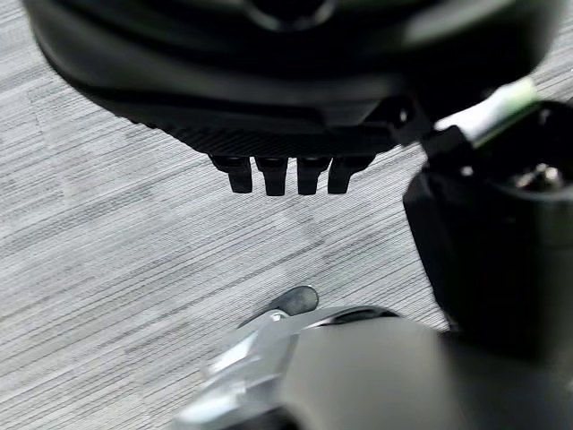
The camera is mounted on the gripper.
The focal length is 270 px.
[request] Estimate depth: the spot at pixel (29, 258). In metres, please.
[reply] about 0.580 m
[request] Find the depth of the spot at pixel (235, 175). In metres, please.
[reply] about 0.138 m
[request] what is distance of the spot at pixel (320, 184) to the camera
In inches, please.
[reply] about 25.6 in
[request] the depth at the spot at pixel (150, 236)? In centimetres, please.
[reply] about 60.8 cm
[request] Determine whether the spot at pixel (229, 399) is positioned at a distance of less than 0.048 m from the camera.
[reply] no
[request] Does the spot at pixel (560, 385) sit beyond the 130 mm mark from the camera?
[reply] no
